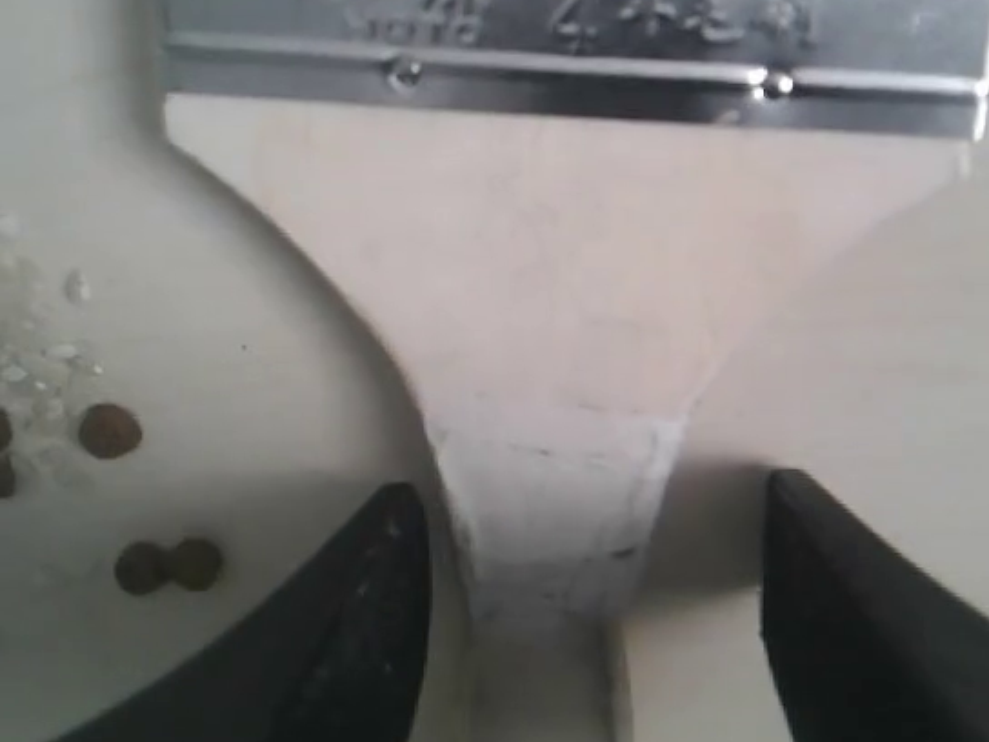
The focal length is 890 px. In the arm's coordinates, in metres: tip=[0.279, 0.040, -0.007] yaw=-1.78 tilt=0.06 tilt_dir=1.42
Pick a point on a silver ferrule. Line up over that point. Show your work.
Silver ferrule: at (582, 11)
Spot straight below the gripper: (590, 546)
Error right in the image ≈ -0.002 m
Error up in the image ≈ 0.069 m
Image right, in the arm's axes = (cos(yaw), sin(yaw)) = (cos(-1.78), sin(-1.78)) = (-0.208, -0.978)
Image up, in the arm's axes = (-sin(yaw), cos(yaw)) = (0.978, -0.208)
Move = error right * image right + error up * image up = -0.002 * (-0.208, -0.978) + 0.069 * (0.978, -0.208) = (0.068, -0.012) m
Goal = tip + move = (0.279, 0.040) + (0.068, -0.012) = (0.347, 0.028) m
Length of the move = sqrt(0.068^2 + (-0.012)^2) = 0.069 m
Lined up before the move (within 0.02 m)? 0.069 >= 0.02, so no
